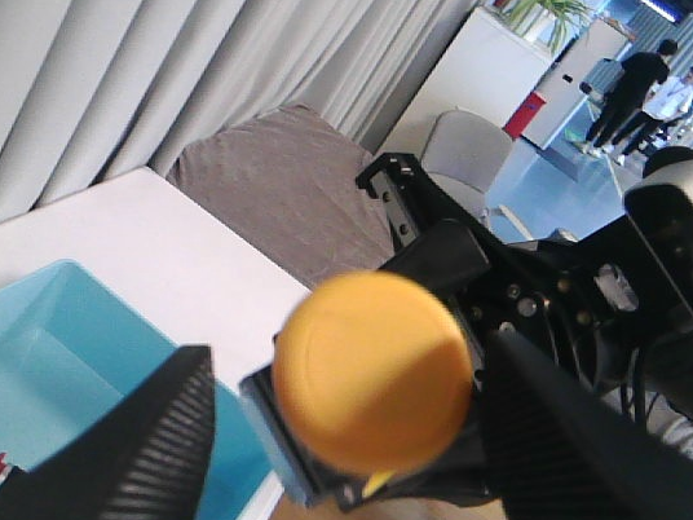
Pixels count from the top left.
As far as I can tell, the yellow cap at (373, 370) is 0.11 m from the camera.
The vector from pixel (388, 207) to the yellow cap at (373, 370) has a length of 0.15 m.
Pixel (442, 31) is at a depth of 2.19 m.
From where the picture was taken, pixel (422, 31) is about 2.04 m away.
Pixel (455, 79) is at a depth of 2.21 m.
Pixel (468, 135) has a depth from the camera of 2.00 m.
